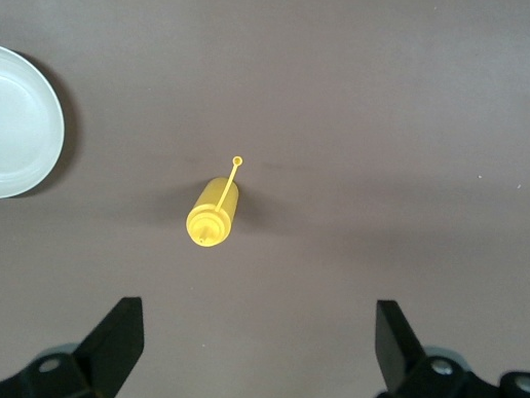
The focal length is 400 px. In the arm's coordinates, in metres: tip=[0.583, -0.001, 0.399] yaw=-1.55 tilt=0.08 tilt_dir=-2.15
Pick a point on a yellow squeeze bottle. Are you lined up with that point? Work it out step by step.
Yellow squeeze bottle: pixel (213, 218)
Going straight down, the gripper lands at: (260, 162)
Offset right in the image ≈ -0.051 m
Offset up in the image ≈ -0.035 m
Image right, in the arm's axes = (cos(yaw), sin(yaw)) = (cos(-1.55), sin(-1.55)) = (0.021, -1.000)
Image up, in the arm's axes = (-sin(yaw), cos(yaw)) = (1.000, 0.021)
Move = offset right × image right + offset up × image up = -0.051 × (0.021, -1.000) + (-0.035) × (1.000, 0.021) = (-0.036, 0.050) m
Goal = tip + move = (0.583, -0.001) + (-0.036, 0.050) = (0.547, 0.049) m
Length of the move = √((-0.036)² + 0.050²) = 0.062 m
Lined up (within 0.02 m)? 0.062 ≥ 0.02, so no
